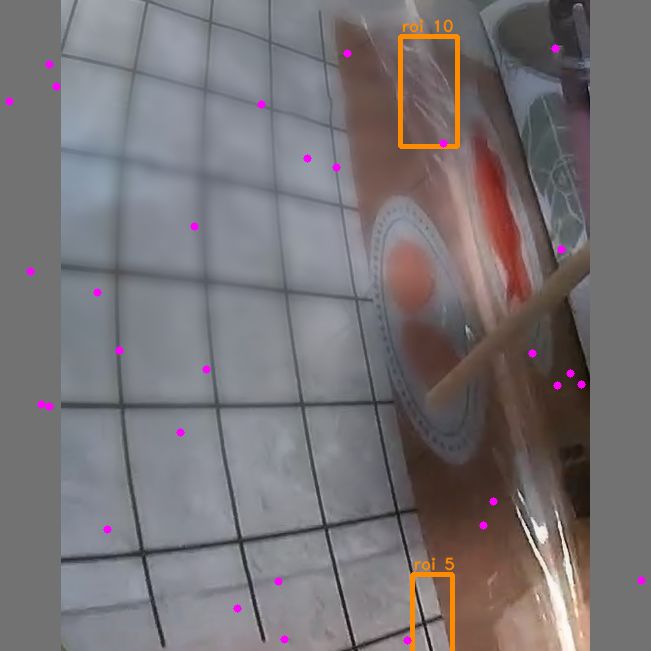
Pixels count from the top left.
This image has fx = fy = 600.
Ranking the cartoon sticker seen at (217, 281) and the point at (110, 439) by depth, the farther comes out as the cartoon sticker seen at (217, 281).
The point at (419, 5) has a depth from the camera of 33 cm.
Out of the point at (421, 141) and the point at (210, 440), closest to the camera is the point at (210, 440).
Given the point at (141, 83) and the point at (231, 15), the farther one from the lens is the point at (231, 15).
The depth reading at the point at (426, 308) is 24 cm.
